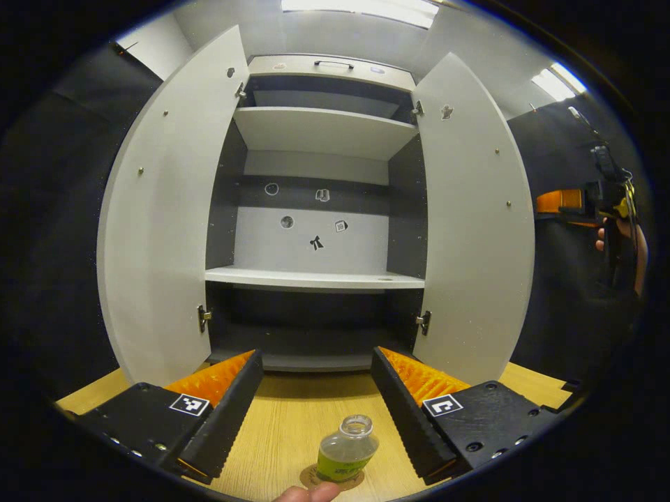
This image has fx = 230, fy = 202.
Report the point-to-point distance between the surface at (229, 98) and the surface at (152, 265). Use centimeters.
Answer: 44.2
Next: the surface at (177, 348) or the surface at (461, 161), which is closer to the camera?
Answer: surface at (177, 348)
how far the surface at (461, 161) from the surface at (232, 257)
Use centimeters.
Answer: 66.5
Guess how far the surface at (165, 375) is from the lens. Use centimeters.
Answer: 19.0
